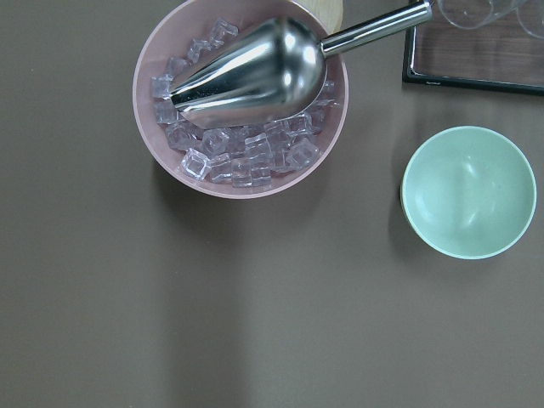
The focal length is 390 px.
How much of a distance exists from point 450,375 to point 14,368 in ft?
1.612

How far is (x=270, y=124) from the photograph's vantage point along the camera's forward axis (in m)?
0.393

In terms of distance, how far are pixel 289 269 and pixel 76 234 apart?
0.811 feet

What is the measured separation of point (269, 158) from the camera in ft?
1.305

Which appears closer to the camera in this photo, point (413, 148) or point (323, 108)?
point (323, 108)

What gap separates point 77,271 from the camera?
44.9cm

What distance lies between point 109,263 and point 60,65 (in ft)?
0.788

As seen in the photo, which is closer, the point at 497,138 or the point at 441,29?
the point at 497,138

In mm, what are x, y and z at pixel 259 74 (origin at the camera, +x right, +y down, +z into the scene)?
(-12, -114, 348)

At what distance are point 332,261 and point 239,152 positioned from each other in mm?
163

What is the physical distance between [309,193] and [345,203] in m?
0.042

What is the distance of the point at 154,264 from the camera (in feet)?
1.471

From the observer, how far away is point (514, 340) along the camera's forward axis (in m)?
0.438

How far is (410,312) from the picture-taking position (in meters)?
0.442

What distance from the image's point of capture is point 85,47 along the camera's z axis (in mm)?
463

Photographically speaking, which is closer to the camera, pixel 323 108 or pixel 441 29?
pixel 323 108

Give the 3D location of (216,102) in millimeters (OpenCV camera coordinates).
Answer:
(-52, -92, 361)

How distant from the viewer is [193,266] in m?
0.448

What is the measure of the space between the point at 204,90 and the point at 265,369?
0.305m

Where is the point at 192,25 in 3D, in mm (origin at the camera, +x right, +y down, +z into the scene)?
(-80, -176, 390)

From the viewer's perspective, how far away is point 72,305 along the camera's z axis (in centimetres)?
44.7
